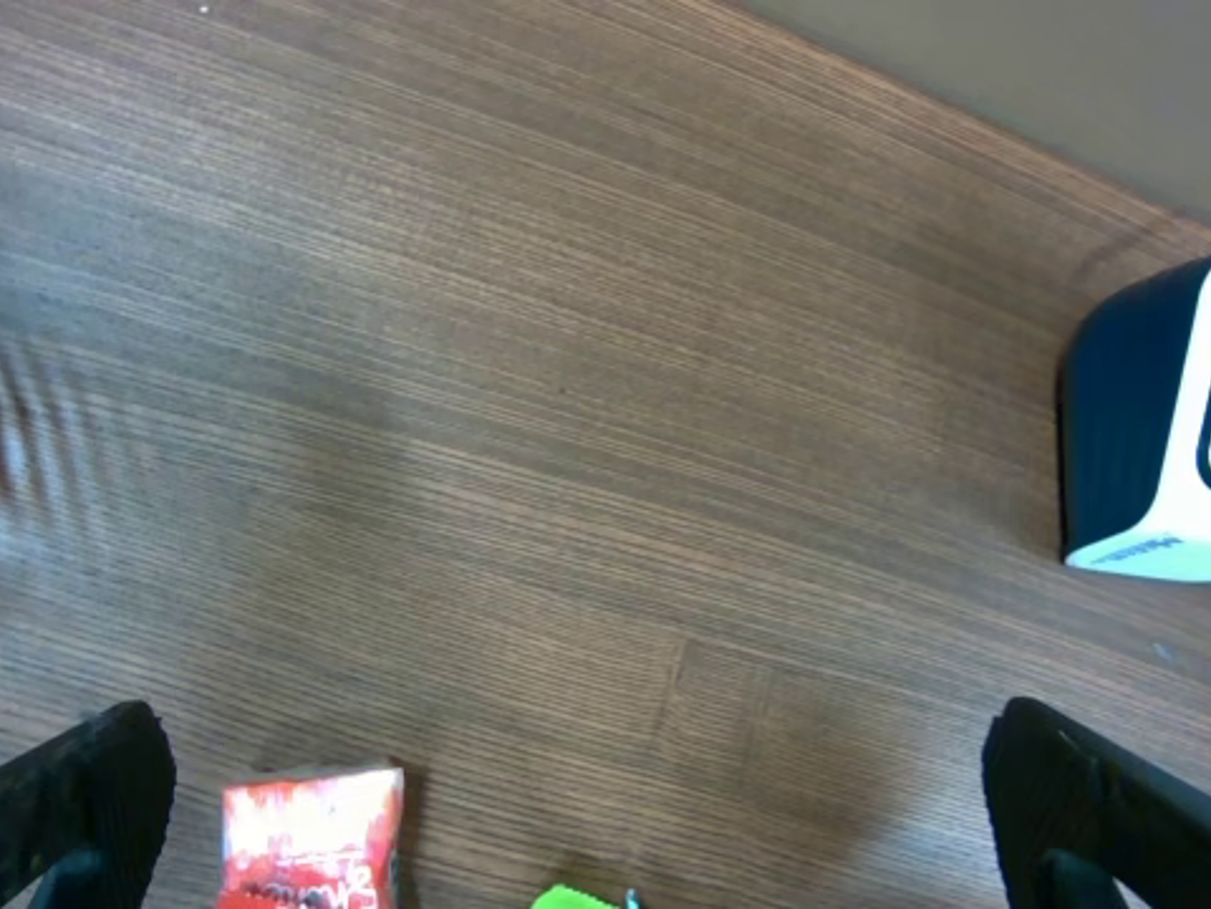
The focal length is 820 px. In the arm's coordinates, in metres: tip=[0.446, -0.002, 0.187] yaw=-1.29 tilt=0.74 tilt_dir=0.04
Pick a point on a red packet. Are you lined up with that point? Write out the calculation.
Red packet: at (309, 824)
Going straight down, the gripper lands at: (450, 694)
Gap right in the image ~ -0.042 m
Gap up in the image ~ -0.036 m
Image right, in the arm's axes = (cos(yaw), sin(yaw)) = (cos(-1.29), sin(-1.29)) = (0.277, -0.961)
Image up, in the arm's axes = (-sin(yaw), cos(yaw)) = (0.961, 0.277)
Move = gap right * image right + gap up * image up = -0.042 * (0.277, -0.961) + (-0.036) * (0.961, 0.277) = (-0.046, 0.030) m
New position = tip + move = (0.446, -0.002) + (-0.046, 0.030) = (0.400, 0.028) m
Length of the move = sqrt((-0.046)**2 + 0.030**2) = 0.055 m
Lined up (within 0.02 m)? 0.055 >= 0.02, so no
